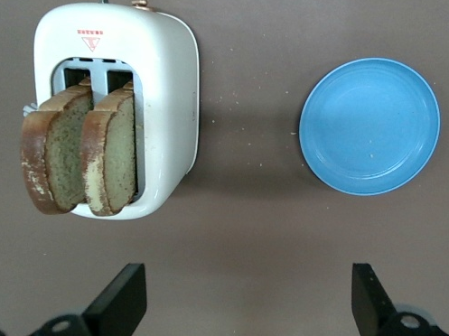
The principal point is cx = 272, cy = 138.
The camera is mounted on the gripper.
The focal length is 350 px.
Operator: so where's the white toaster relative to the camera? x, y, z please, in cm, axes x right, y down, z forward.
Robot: (-10.6, -7.4, 34.3)
